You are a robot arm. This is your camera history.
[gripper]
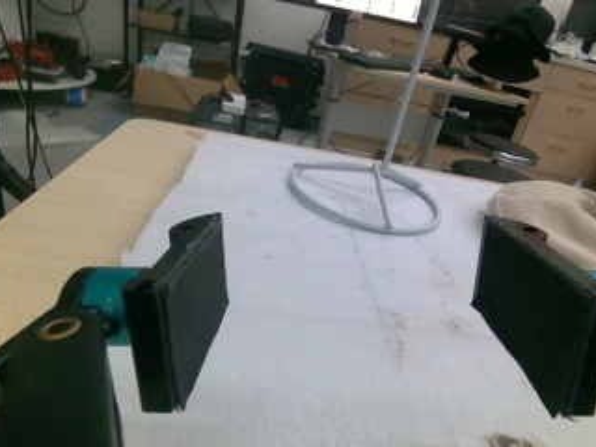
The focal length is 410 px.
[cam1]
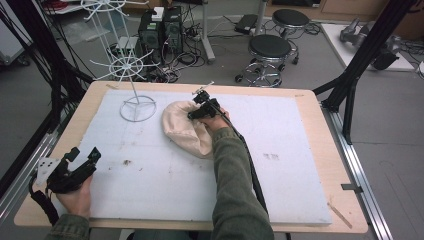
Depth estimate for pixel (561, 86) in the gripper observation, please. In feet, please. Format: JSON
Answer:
{"value_ft": 8.6}
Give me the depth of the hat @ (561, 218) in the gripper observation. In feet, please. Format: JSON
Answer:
{"value_ft": 1.0}
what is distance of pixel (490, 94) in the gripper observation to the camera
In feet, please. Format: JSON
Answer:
{"value_ft": 5.1}
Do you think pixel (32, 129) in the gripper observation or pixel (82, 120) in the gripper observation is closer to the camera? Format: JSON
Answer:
{"value": "pixel (32, 129) in the gripper observation"}
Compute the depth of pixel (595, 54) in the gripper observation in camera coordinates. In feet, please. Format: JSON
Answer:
{"value_ft": 9.4}
